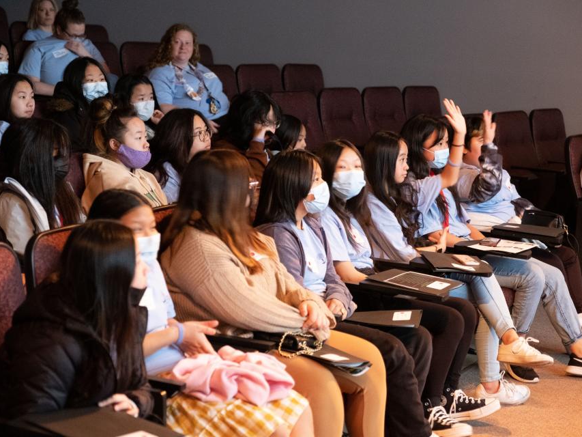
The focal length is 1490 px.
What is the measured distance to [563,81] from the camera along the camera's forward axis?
13.5 meters

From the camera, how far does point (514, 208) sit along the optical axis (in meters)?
7.89

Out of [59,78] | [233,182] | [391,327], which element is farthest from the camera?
[59,78]

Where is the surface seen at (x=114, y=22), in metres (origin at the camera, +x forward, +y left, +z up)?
(12.00, 1.42, 1.58)

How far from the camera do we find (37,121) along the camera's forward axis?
16.5 ft

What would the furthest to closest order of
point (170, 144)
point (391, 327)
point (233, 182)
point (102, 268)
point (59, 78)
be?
point (59, 78)
point (170, 144)
point (391, 327)
point (233, 182)
point (102, 268)

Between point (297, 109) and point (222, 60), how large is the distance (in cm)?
290

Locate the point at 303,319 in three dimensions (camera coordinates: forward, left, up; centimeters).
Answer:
(437, -4, -30)

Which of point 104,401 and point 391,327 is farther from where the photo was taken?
point 391,327

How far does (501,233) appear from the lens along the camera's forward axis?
272 inches

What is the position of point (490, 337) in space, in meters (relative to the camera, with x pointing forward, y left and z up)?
(6.01, -0.80, -0.48)

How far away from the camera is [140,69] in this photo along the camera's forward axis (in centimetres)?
959

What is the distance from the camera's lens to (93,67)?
767 cm

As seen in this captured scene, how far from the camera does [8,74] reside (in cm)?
679

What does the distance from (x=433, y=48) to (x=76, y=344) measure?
10223mm

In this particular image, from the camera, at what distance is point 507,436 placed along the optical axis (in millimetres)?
5399

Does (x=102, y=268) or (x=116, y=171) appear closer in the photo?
(x=102, y=268)

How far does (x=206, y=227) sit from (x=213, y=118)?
17.2 ft

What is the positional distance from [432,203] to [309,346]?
247 cm

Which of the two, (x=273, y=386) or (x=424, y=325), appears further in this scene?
(x=424, y=325)

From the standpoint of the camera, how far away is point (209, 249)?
4.20 m

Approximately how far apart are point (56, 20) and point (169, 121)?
11.4 ft

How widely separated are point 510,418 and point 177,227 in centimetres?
196
